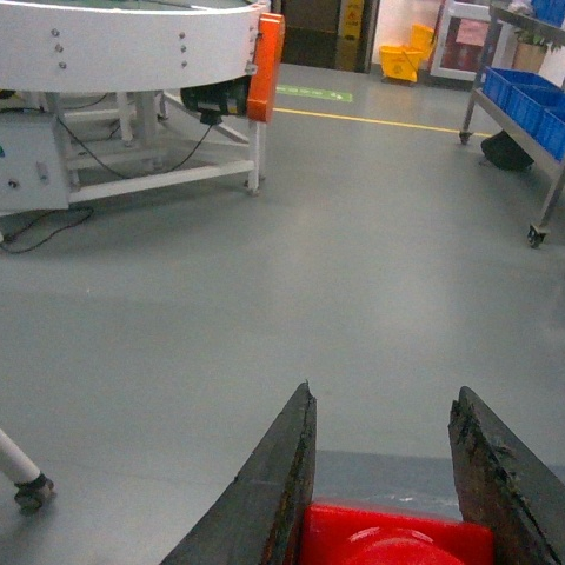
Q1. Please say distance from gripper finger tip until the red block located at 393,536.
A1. 3.2 centimeters

